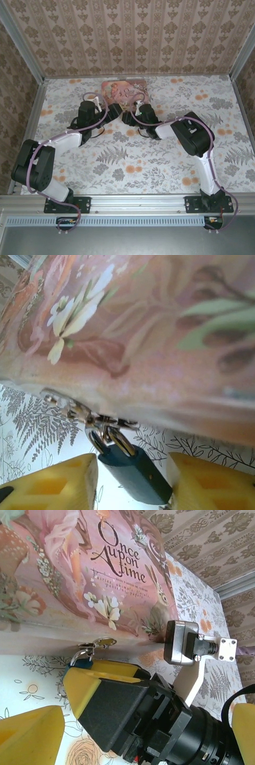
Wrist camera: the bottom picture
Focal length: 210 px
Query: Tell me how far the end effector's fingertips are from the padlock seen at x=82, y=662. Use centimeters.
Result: Roughly 12.1 centimeters.
